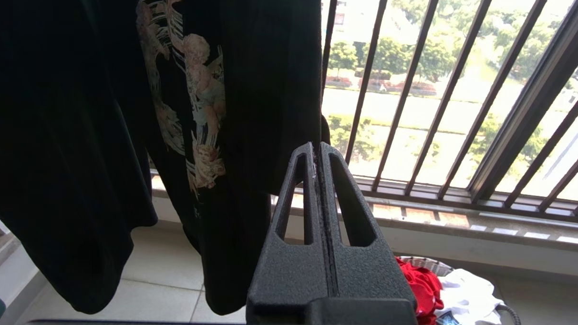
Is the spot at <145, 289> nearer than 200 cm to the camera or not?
Yes
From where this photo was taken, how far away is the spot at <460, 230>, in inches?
Roughly 48.7 in
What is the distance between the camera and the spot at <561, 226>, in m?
Roughly 1.270 m
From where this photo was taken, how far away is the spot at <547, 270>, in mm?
Roughly 1340 mm
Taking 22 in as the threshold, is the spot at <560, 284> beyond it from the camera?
Yes
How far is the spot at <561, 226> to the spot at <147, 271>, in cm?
Roughly 175.3 cm
